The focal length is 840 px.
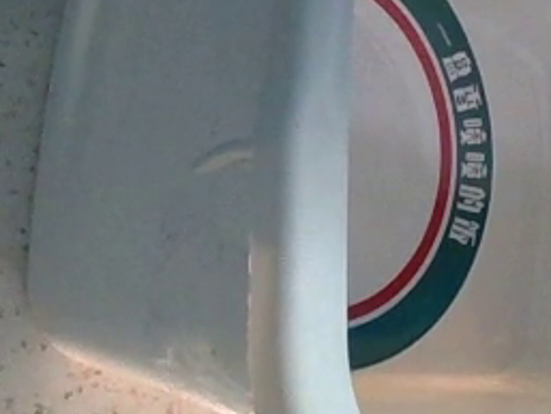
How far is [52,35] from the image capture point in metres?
0.299

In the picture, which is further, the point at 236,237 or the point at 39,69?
the point at 39,69

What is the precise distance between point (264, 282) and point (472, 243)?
243mm

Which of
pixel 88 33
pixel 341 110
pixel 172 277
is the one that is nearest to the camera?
pixel 341 110

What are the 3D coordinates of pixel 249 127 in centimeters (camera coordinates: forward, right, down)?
(15.8, -0.5, -1.5)

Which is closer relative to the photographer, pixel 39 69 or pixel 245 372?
pixel 245 372

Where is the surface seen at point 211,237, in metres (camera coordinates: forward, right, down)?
(0.178, -0.013, 0.006)

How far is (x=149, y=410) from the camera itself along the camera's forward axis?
0.314 m

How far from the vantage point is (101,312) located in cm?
23.5

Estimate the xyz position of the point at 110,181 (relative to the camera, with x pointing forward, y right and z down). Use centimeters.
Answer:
(23.1, -4.4, -0.7)

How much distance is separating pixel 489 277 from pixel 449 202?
85 millimetres

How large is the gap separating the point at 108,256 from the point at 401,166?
0.170 meters

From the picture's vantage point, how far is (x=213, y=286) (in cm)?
17.7

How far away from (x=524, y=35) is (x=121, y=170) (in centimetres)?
29.2

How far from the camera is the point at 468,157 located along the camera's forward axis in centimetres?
37.0

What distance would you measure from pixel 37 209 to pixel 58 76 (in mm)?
45

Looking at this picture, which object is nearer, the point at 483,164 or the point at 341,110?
the point at 341,110

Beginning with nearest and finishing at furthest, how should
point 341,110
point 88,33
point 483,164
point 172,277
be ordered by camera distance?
point 341,110 → point 172,277 → point 88,33 → point 483,164

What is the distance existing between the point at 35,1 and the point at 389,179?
0.514 ft

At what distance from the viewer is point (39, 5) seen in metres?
0.296

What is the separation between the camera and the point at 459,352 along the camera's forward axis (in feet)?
1.361

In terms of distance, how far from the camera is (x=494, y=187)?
43.7cm

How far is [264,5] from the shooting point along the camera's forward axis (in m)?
0.154
